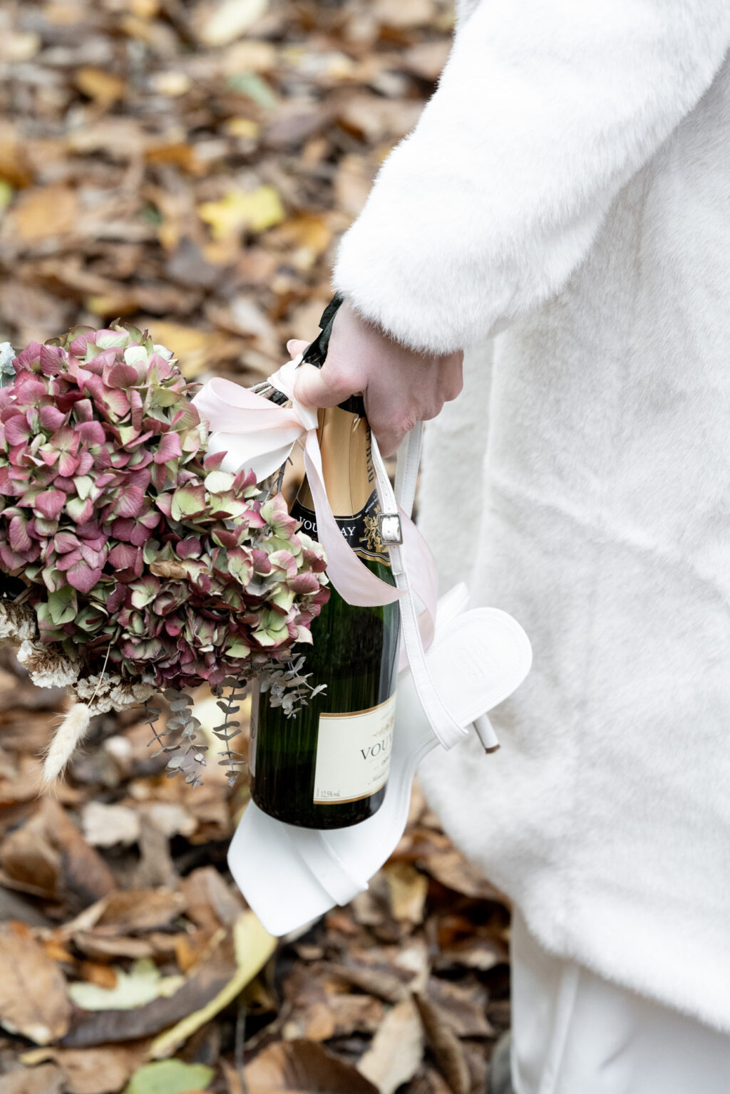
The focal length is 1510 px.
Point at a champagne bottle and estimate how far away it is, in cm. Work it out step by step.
Location: (341, 657)
Edge pixels: (319, 827), (336, 298)
Span in pixels = √((336 − 319)² + (827 − 298)²) = 529 px
Real span ≈ 29.9 cm
Depth = focal length × real span ÷ span in pixels = 1510 × 29.9 ÷ 529 = 85.3 cm
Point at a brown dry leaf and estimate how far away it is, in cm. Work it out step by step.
Location: (157, 1006)
Edge pixels: (65, 1046), (233, 967)
Span in pixels = √((233 − 65)² + (1046 − 967)²) = 186 px
Real span ≈ 13.6 cm
Depth = focal length × real span ÷ span in pixels = 1510 × 13.6 ÷ 186 = 110.4 cm
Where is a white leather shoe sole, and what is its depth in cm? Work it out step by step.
Location: (362, 848)
Edge pixels: (261, 920), (510, 618)
Span in pixels = √((510 − 261)² + (920 − 618)²) = 391 px
Real span ≈ 22.5 cm
Depth = focal length × real span ÷ span in pixels = 1510 × 22.5 ÷ 391 = 86.9 cm
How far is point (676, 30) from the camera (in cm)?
71.6
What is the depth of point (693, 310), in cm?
79.5
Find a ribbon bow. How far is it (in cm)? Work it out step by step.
Location: (269, 450)
Edge pixels: (219, 377), (381, 603)
Span in pixels = √((381 − 219)² + (603 − 377)²) = 278 px
Real span ≈ 14.3 cm
Depth = focal length × real span ÷ span in pixels = 1510 × 14.3 ÷ 278 = 77.7 cm
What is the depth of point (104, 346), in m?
0.728
